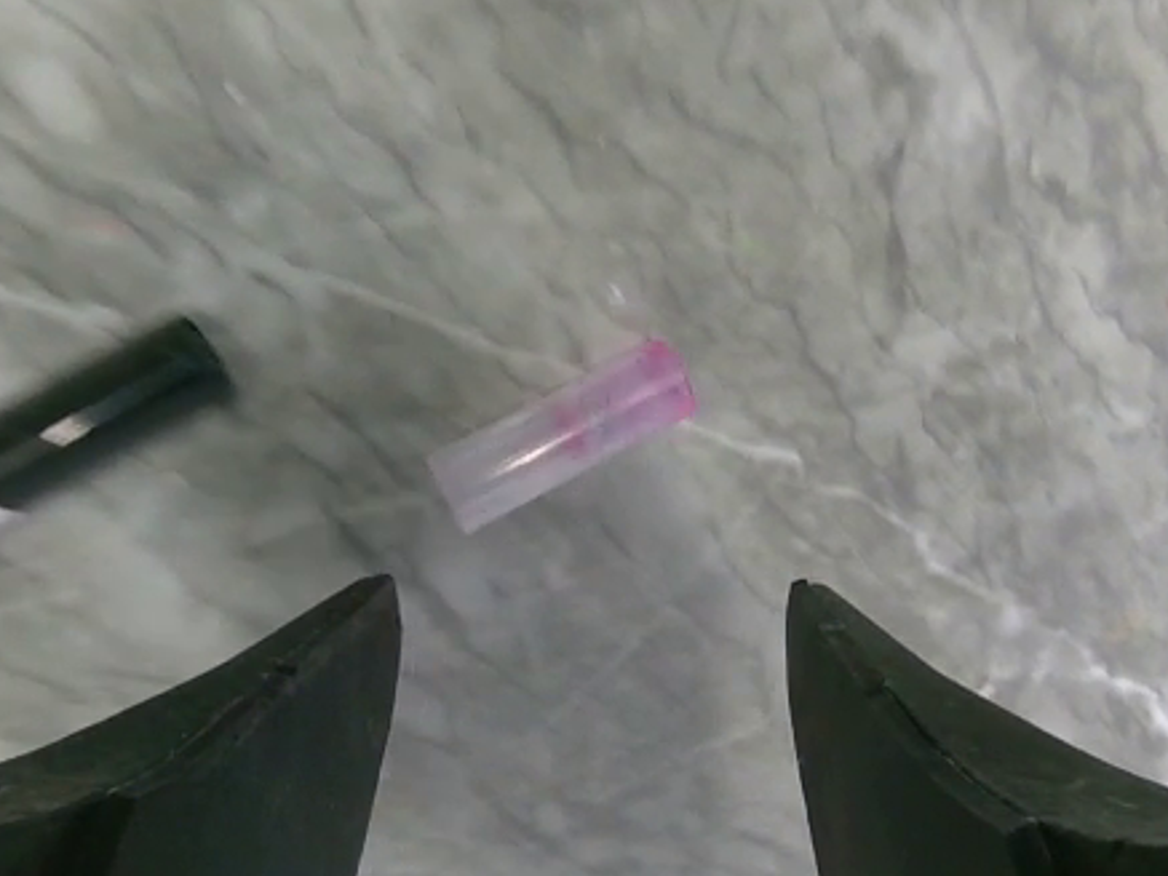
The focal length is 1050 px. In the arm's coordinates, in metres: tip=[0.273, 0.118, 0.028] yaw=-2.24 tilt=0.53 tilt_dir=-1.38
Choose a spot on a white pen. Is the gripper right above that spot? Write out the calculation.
White pen: pixel (97, 415)
Spot straight below the gripper: (543, 533)
Gap right in the image ≈ -0.057 m
Gap up in the image ≈ 0.034 m
Image right, in the arm's axes = (cos(yaw), sin(yaw)) = (cos(-2.24), sin(-2.24)) = (-0.620, -0.784)
Image up, in the arm's axes = (-sin(yaw), cos(yaw)) = (0.784, -0.620)
Move = gap right × image right + gap up × image up = -0.057 × (-0.620, -0.784) + 0.034 × (0.784, -0.620) = (0.062, 0.024) m
Goal = tip + move = (0.273, 0.118) + (0.062, 0.024) = (0.335, 0.142) m
Distance to move = √(0.062² + 0.024²) = 0.066 m
Lined up (within 0.02 m)? 0.066 ≥ 0.02, so no
